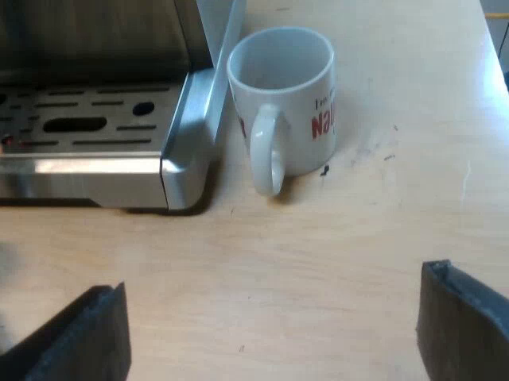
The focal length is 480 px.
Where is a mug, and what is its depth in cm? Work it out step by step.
Position in the image: (298, 143)
Edges: (271, 28), (308, 172)
Size in the image = sqrt((308 - 271)^2 + (172 - 28)^2) = 149 px
Real size: about 12.1 cm
Distance = focal length * real size / size in the image = 480 * 12.1 / 149 = 39.0 cm
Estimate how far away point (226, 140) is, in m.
0.457
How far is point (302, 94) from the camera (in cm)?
34.9
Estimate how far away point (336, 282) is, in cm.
35.0
